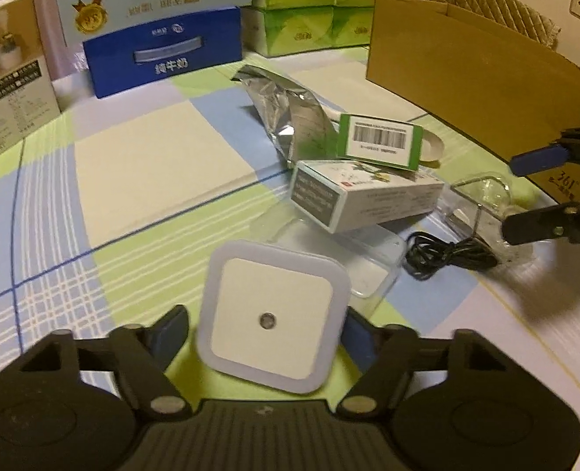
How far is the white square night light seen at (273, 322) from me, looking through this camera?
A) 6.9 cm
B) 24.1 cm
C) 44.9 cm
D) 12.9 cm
D
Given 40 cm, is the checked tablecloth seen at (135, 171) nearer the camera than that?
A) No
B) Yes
B
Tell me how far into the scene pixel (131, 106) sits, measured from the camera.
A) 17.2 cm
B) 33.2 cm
B
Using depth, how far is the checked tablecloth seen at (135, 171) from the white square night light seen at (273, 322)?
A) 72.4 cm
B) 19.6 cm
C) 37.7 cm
B
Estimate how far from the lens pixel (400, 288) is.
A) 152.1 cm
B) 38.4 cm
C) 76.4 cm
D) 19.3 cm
D
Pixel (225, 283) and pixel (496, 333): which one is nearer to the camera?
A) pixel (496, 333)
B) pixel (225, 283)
B
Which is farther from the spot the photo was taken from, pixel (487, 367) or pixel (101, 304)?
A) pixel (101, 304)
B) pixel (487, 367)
A
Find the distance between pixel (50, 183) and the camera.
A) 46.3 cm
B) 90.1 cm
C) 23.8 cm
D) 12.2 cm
C
